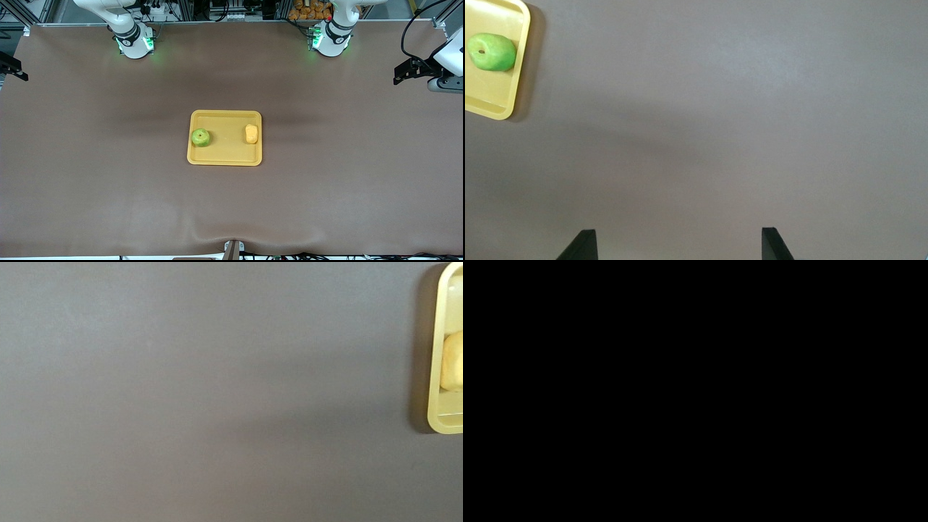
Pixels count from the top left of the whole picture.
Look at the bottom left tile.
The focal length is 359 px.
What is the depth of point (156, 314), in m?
0.57
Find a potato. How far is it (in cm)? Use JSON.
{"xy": [460, 360], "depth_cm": 52.0}
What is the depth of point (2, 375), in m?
0.60
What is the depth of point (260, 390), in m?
0.59
